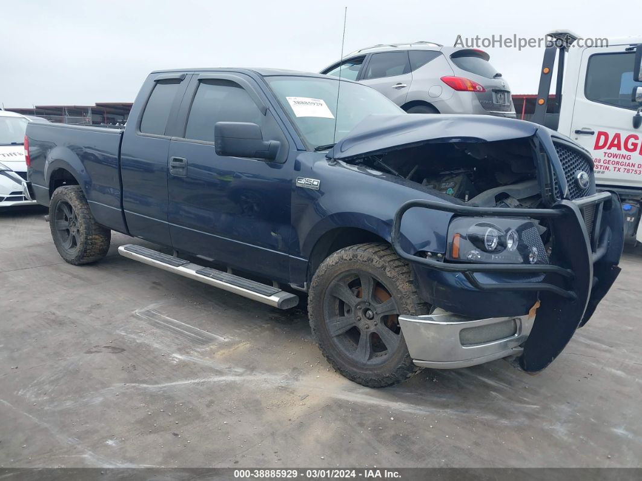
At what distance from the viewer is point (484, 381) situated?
3.38m

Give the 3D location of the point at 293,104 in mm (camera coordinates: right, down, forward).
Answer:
(-193, -954, 3703)

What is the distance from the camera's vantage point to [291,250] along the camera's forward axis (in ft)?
11.5

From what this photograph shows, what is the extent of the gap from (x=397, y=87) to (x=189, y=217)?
189 inches

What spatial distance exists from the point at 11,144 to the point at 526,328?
8.74m

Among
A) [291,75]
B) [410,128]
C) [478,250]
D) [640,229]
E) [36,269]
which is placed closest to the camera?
[478,250]

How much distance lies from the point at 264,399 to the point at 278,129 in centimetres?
174

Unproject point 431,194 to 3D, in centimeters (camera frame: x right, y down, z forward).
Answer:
(60, -25, 288)

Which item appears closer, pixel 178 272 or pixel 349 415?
pixel 349 415

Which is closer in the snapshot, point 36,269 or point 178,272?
point 178,272

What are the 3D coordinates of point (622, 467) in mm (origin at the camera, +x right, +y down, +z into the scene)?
(1458, 1097, 2555)

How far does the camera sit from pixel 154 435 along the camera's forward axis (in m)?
2.68

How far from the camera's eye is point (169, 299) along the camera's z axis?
184 inches

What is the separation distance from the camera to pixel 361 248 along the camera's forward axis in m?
3.05

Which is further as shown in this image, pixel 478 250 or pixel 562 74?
pixel 562 74

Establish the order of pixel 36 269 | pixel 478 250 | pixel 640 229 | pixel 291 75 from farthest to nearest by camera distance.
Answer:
pixel 640 229, pixel 36 269, pixel 291 75, pixel 478 250

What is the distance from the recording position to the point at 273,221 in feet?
11.6

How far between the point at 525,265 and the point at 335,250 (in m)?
1.25

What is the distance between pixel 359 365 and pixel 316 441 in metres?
0.62

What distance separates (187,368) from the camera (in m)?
3.39

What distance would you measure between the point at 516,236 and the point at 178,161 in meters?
2.61

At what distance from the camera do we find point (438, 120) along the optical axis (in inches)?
119

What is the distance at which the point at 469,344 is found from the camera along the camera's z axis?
276 cm
